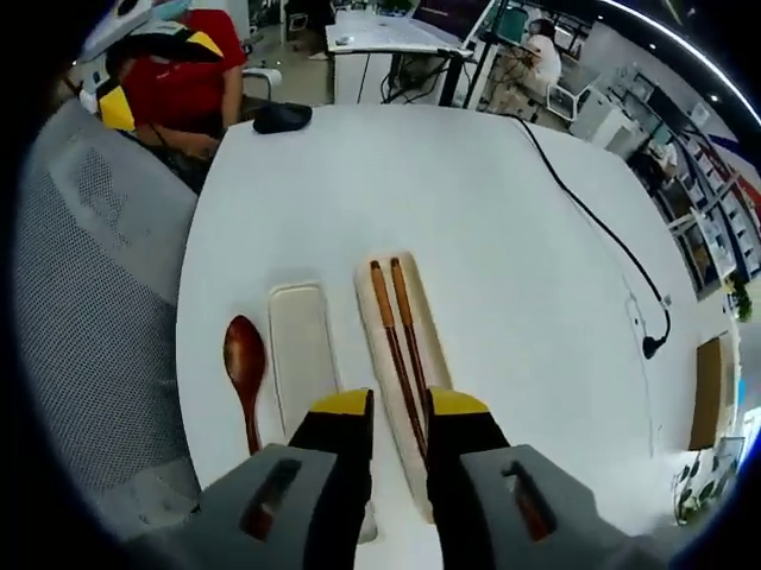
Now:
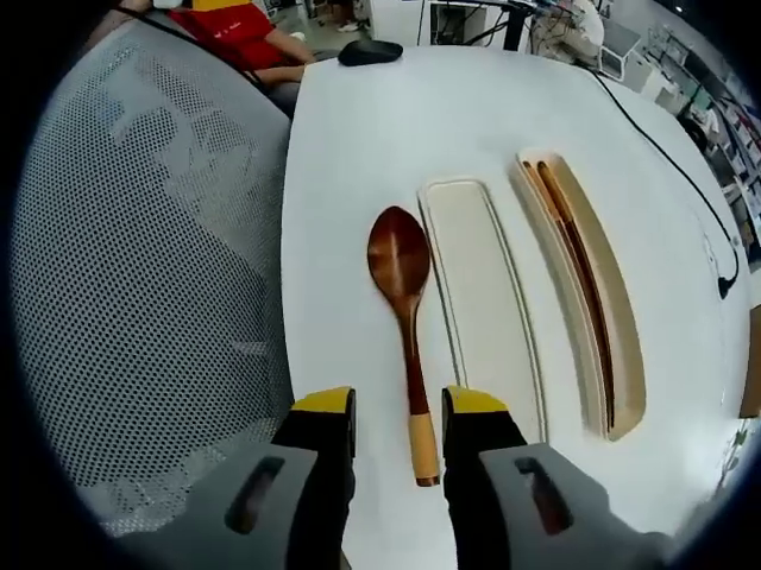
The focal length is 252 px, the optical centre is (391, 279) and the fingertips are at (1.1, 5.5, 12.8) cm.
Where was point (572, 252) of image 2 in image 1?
[399, 356]
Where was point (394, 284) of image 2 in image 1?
[237, 379]
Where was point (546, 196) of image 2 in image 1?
[382, 299]
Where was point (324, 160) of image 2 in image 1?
[210, 253]
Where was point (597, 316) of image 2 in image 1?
[414, 413]
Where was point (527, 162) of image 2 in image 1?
[376, 261]
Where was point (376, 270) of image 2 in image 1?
[228, 363]
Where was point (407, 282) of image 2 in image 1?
[246, 377]
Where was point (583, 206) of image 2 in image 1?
[423, 304]
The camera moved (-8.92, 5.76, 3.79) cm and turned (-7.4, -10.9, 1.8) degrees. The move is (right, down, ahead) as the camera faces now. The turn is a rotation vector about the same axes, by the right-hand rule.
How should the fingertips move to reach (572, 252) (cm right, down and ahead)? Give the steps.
Match in image 1: (399, 356)
Lens distortion: too large to triangulate
Depth by eye ≈ 15.4 cm
Right of the camera ≈ 13.6 cm
Down from the camera ≈ -2.0 cm
Offset = (right, down, depth) - fingertips = (13.6, -2.0, 15.4) - (1.1, 5.5, 12.8) = (12.5, -7.5, 2.6) cm
Between the fingers? no
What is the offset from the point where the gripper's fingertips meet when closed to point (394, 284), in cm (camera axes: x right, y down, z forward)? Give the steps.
Match in image 1: (237, 379)
Lens distortion: too large to triangulate
Depth by eye ≈ 15.4 cm
Right of the camera = (x - centre x) * depth / focal length = (394 - 391) * 15.4 / 252 = 0.2 cm
Down from the camera = (y - centre y) * depth / focal length = (284 - 279) * 15.4 / 252 = 0.3 cm
Offset = (right, down, depth) - fingertips = (0.2, 0.3, 15.4) - (1.1, 5.5, 12.8) = (-0.9, -5.2, 2.6) cm
Between the fingers? no
